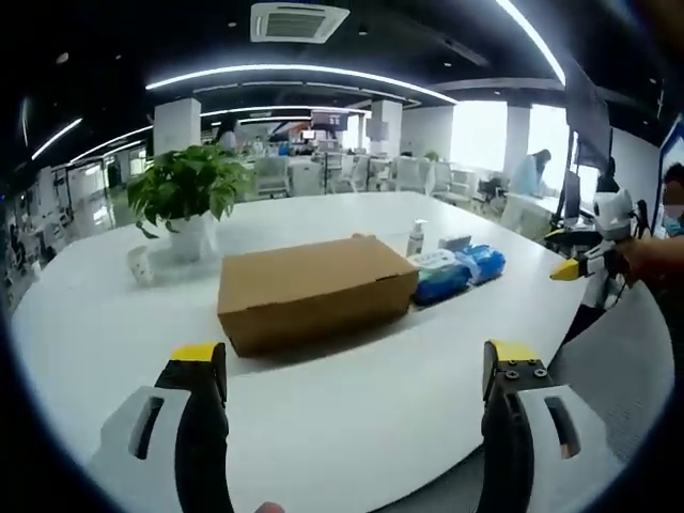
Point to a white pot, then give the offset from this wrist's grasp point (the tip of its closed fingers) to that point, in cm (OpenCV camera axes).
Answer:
(192, 239), offset (-41.1, -7.1, 36.0)

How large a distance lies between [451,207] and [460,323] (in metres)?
0.880

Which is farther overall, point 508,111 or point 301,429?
point 508,111

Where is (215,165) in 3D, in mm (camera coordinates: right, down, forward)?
(-357, -216, 487)

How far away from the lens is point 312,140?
5.746 meters

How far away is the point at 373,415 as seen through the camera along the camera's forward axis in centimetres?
21.2

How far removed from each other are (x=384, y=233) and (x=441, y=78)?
17.773 feet

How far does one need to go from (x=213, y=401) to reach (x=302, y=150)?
6.102m

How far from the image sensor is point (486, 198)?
4.198 m

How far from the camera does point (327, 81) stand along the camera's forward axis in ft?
14.746

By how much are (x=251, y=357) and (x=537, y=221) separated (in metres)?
2.649

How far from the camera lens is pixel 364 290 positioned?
0.310 meters

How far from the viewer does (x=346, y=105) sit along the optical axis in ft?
20.469

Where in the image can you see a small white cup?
(138,264)

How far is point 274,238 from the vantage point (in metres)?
0.654

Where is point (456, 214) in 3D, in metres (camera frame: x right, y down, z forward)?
(0.502, -0.160, 0.992)

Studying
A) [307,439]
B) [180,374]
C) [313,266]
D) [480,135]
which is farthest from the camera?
[480,135]

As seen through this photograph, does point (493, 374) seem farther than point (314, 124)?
No

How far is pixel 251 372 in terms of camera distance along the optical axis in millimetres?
253
